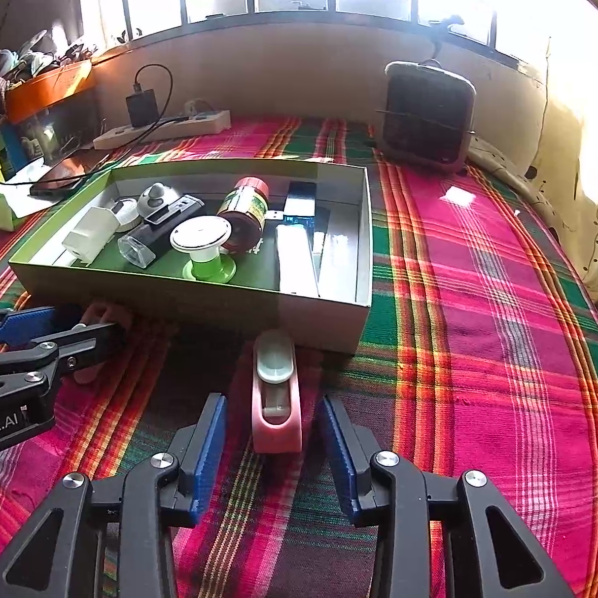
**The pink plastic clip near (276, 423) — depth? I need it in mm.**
The depth is 109 mm.

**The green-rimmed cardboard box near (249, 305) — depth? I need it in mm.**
The depth is 133 mm.

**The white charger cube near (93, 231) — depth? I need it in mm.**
The depth is 189 mm.

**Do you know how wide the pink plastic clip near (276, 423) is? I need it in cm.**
I'd estimate 1.7 cm.

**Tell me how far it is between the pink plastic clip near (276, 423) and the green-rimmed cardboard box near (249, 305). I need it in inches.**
roughly 2.1 in

